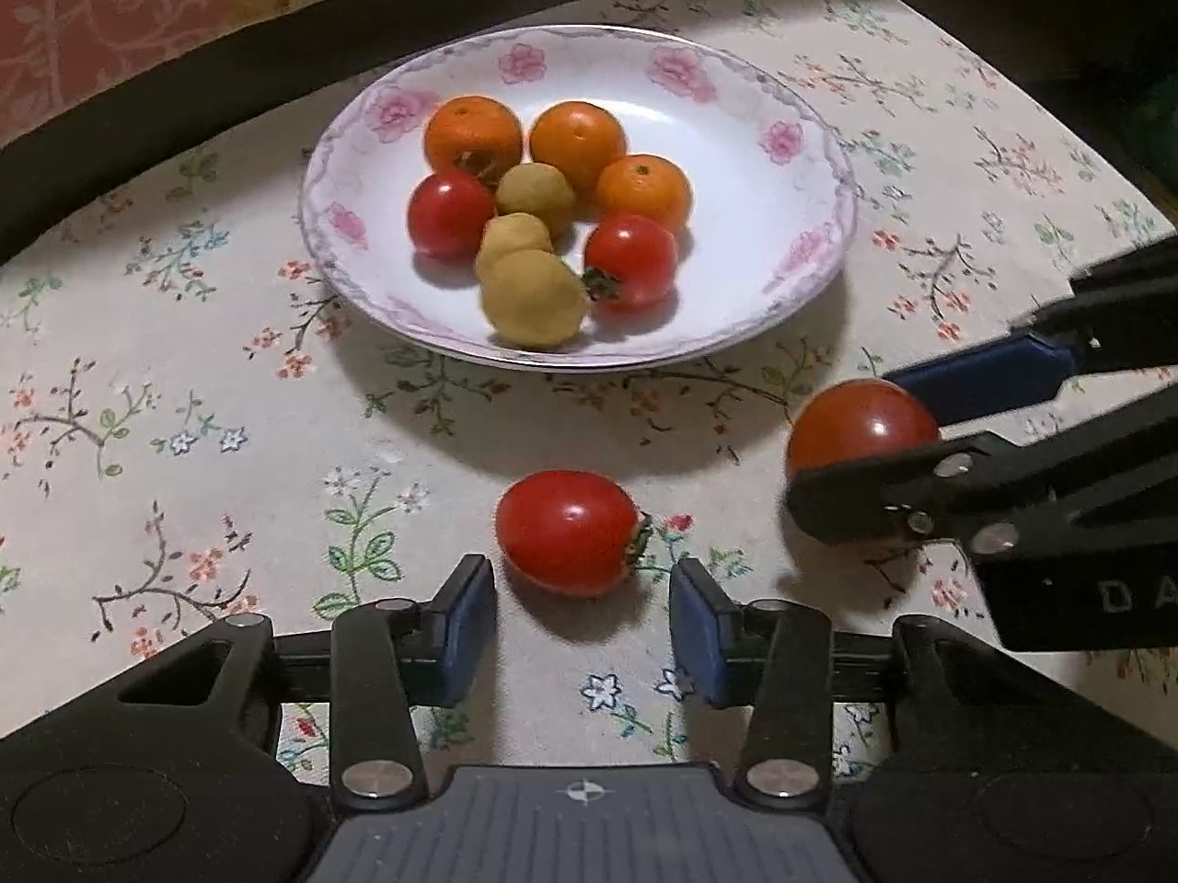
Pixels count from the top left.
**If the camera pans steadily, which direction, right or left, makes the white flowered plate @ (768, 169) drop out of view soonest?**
left

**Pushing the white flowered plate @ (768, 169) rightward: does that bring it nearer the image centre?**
no

